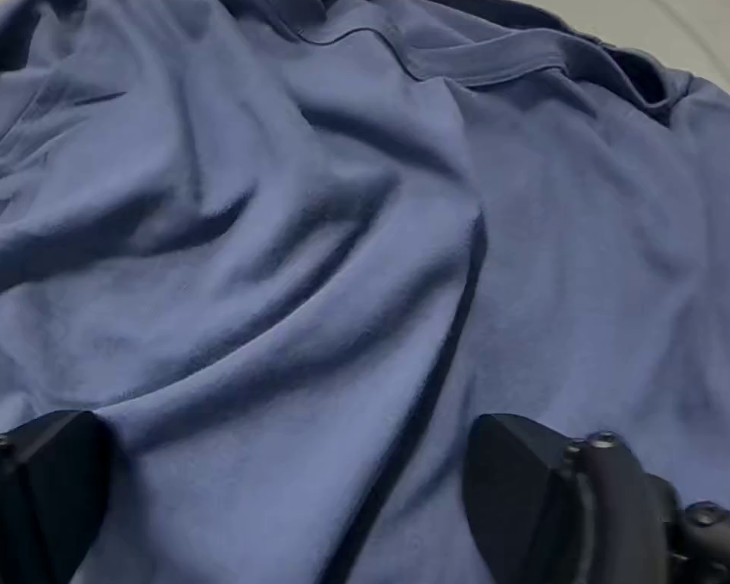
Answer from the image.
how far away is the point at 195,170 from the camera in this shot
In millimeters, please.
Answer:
Around 155 millimeters.
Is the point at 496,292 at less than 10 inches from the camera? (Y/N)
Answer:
Y.
